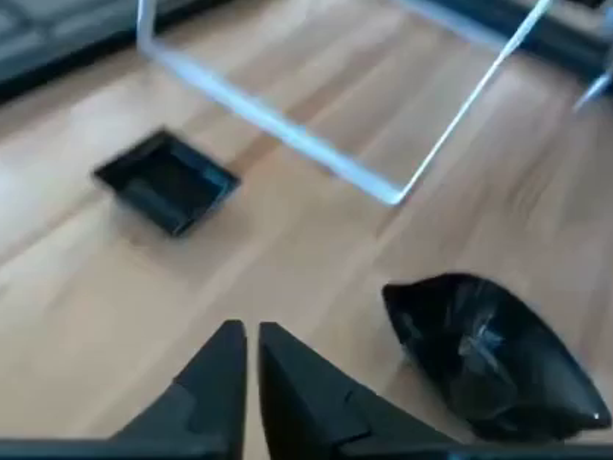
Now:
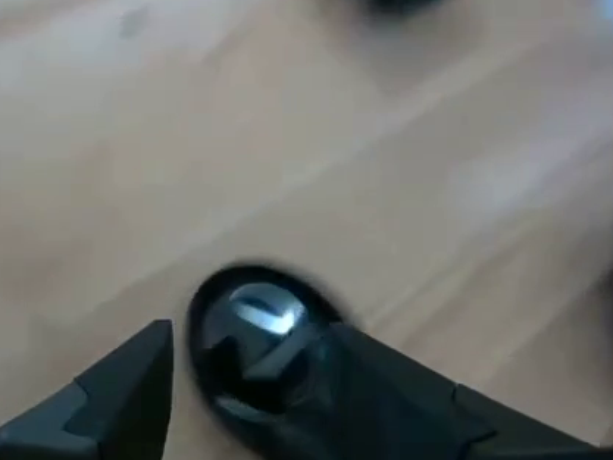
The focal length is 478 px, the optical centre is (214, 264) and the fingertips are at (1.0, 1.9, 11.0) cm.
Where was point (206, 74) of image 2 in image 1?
[57, 314]
